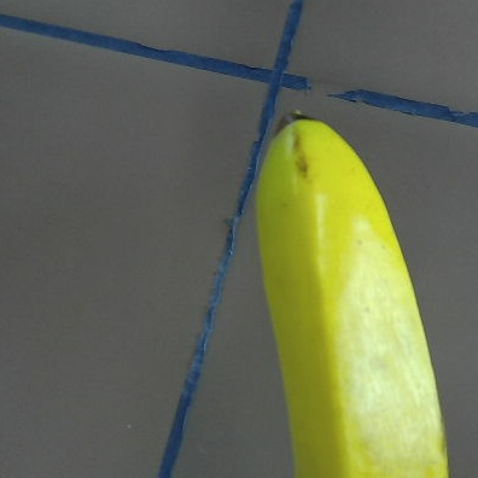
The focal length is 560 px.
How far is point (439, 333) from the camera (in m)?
0.369
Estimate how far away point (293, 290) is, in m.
0.132
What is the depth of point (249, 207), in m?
0.396
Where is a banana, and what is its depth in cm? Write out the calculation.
Position in the image: (359, 378)
Edge pixels: (276, 339), (419, 316)
Apparent span = sqrt((419 - 276)^2 + (339 - 316)^2) = 145 px
True span ≈ 3.5 cm
Distance from the camera = focal length * true span / apparent span = 560 * 3.5 / 145 = 13.5 cm
